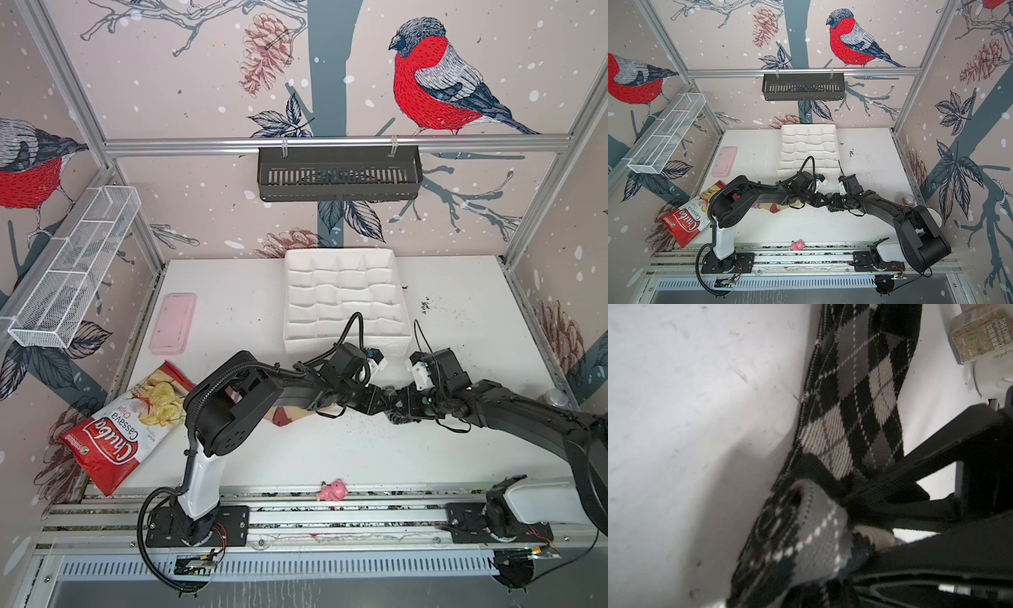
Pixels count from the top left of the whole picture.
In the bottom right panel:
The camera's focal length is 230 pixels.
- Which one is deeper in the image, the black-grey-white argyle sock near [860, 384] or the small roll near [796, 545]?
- The black-grey-white argyle sock.
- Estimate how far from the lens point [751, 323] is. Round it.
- 11 centimeters.
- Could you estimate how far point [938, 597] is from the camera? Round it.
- 9 centimeters.
